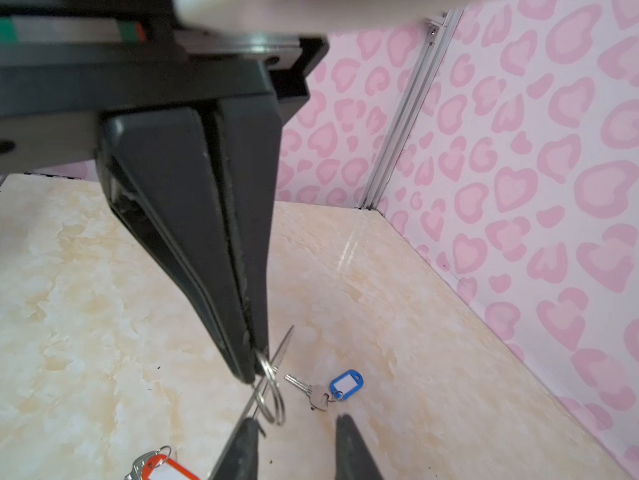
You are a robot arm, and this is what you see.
With the orange-red tag @ (163, 474) as the reference, the blue-tagged key @ (349, 382) lies to the right in the picture.
Judged by distance to the camera, the blue-tagged key @ (349, 382) versus the orange-red tag @ (163, 474) is farther.
The orange-red tag @ (163, 474) is the target; the vertical direction the blue-tagged key @ (349, 382) needs to travel in the image is down.
